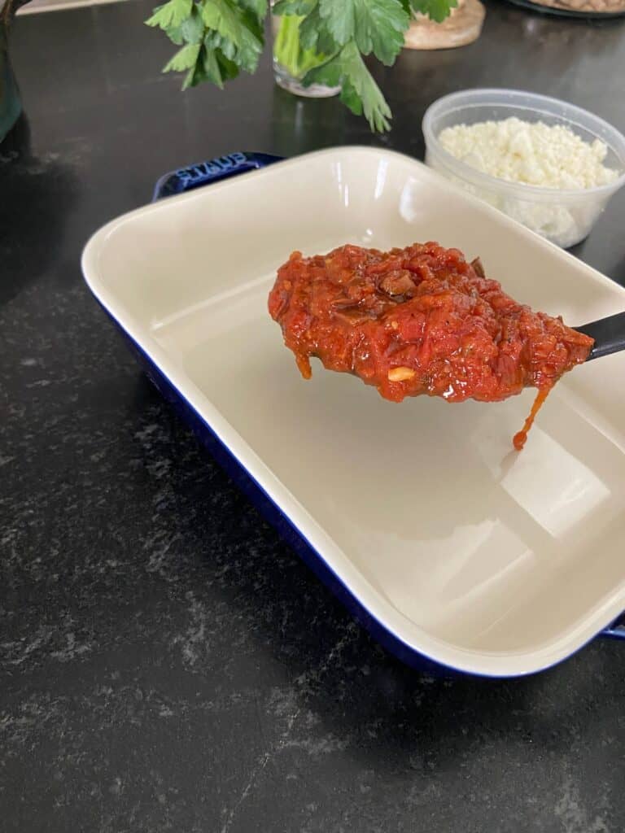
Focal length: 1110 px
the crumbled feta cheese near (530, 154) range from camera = 23.7 inches
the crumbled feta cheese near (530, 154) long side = 3.9 inches
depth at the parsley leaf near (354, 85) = 22.3 inches
